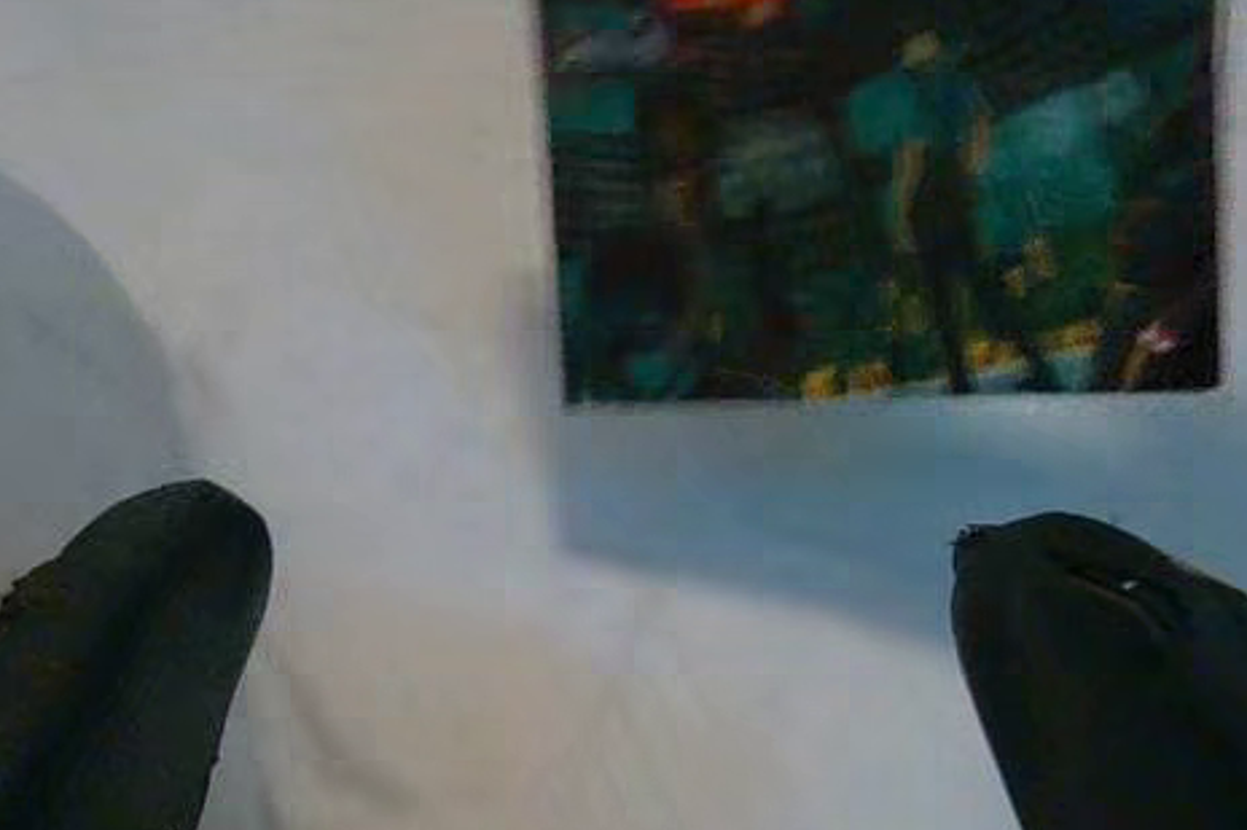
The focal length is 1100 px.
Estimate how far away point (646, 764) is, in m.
0.27
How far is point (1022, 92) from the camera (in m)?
0.21
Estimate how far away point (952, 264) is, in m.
0.23
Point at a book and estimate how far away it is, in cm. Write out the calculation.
Position in the image: (877, 68)
Edge pixels: (546, 109), (1212, 97)
Apparent span = √((1212 - 546)² + (109 - 97)²) = 666 px
True span ≈ 13.8 cm
Distance from the camera = focal length × true span / apparent span = 1100 × 13.8 / 666 = 22.8 cm
